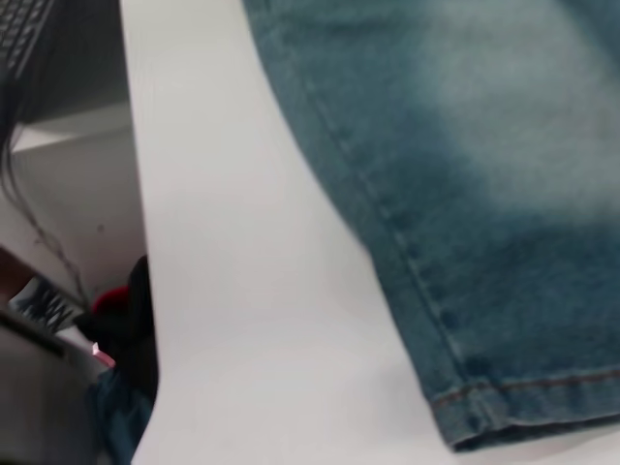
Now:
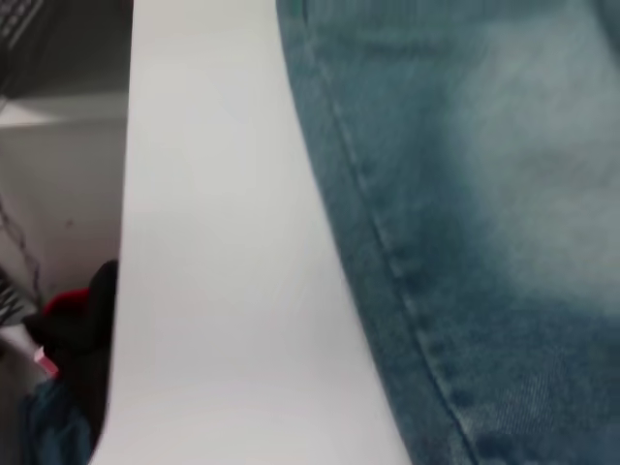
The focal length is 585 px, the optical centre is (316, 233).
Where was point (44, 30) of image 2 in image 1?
[44, 54]
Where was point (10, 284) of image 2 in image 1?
[56, 292]
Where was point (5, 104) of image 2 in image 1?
[22, 129]
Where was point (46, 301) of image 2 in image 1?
[91, 303]
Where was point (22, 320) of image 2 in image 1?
[74, 321]
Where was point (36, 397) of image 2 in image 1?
[100, 386]
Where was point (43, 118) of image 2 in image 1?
[59, 135]
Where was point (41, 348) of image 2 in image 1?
[95, 344]
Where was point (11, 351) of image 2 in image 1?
[69, 349]
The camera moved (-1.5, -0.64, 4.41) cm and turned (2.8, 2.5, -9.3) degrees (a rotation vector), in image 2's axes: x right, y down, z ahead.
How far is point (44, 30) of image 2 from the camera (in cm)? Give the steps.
In image 1: (44, 54)
Lens distortion: small
Without the rotation = (44, 54) rotated by (-2.8, -2.5, 9.3) degrees = (48, 38)
Parallax in y = 38 − 30 = 8 px, too small to triangulate
Depth ≈ 62.0 cm
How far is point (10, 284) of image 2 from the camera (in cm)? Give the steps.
In image 1: (56, 292)
Lens distortion: small
Without the rotation = (56, 292) rotated by (-2.8, -2.5, 9.3) degrees = (15, 276)
Parallax in y = 276 − 284 = -8 px, too small to triangulate
Depth ≈ 95.1 cm
